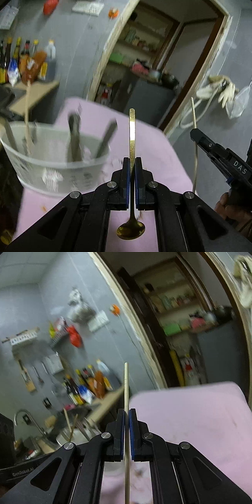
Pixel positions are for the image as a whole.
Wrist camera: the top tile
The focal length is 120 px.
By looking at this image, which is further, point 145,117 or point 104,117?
point 145,117

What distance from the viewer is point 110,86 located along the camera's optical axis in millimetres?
1801

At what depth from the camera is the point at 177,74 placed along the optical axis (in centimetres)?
127.5

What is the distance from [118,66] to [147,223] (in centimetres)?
202.9

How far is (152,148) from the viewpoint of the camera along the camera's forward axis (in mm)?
442

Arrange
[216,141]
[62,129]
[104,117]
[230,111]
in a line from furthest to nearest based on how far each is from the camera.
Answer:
1. [216,141]
2. [230,111]
3. [104,117]
4. [62,129]

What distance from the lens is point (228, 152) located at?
0.100 m

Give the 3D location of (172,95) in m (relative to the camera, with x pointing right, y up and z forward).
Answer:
(0.517, 0.343, 1.248)

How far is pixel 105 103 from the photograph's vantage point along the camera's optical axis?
1.750 metres

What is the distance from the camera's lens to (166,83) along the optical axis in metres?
1.228

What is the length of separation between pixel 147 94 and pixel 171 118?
364mm

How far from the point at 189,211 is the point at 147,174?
0.156ft

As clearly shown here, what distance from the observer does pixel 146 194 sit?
0.227ft

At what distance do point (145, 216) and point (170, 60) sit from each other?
1.894m

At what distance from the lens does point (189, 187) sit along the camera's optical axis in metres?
0.328

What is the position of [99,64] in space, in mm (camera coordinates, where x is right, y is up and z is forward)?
(-164, 373, 636)

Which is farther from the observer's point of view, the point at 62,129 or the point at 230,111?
the point at 230,111
